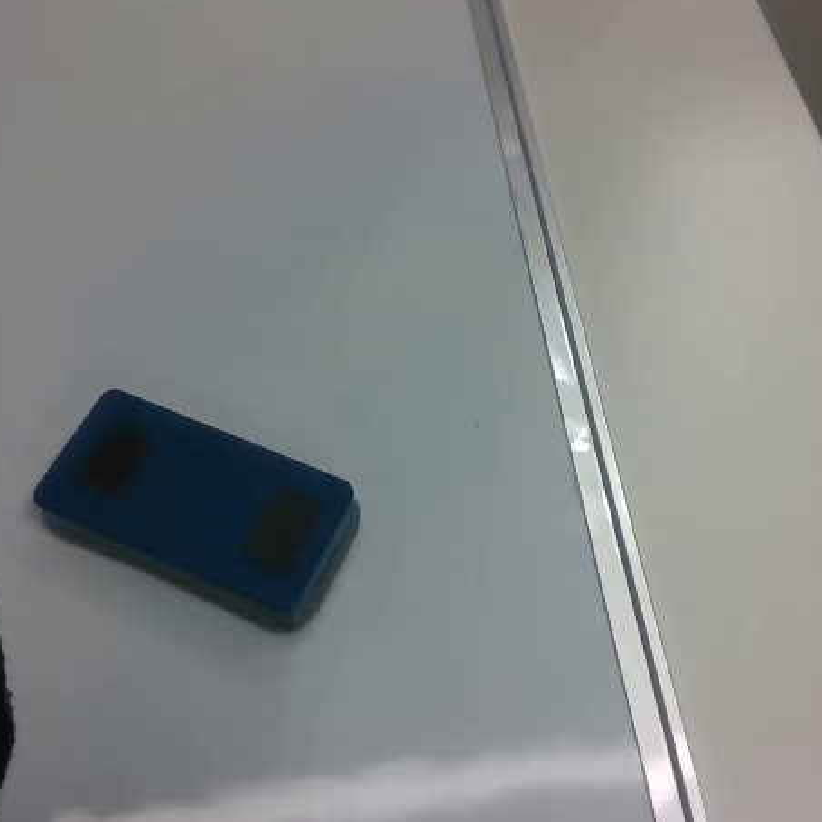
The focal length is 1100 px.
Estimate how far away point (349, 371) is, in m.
0.467
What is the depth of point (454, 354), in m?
0.472
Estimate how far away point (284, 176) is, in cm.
52.3
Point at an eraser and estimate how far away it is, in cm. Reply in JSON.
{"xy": [197, 508], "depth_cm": 40.0}
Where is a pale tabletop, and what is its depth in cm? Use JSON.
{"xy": [732, 327], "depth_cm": 49.1}
